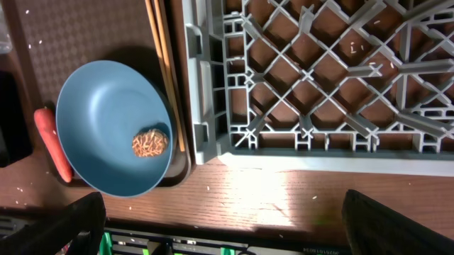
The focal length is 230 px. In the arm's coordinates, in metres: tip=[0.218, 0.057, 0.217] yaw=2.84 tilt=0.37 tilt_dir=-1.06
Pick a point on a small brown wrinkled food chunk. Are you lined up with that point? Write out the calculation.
Small brown wrinkled food chunk: at (150, 142)
Going straight down, the gripper lands at: (270, 124)
Offset right in the image ≈ -0.172 m
Offset up in the image ≈ -0.032 m
Image right, in the arm's axes = (cos(yaw), sin(yaw)) = (cos(2.84), sin(2.84)) = (-0.955, 0.297)
Image up, in the arm's axes = (-sin(yaw), cos(yaw)) = (-0.297, -0.955)
Move = offset right × image right + offset up × image up = -0.172 × (-0.955, 0.297) + (-0.032) × (-0.297, -0.955) = (0.174, -0.021) m
Goal = tip + move = (0.218, 0.057) + (0.174, -0.021) = (0.392, 0.036) m
Length of the move = √(0.174² + (-0.021)²) = 0.175 m
Lined up (within 0.02 m)? 0.175 ≥ 0.02, so no
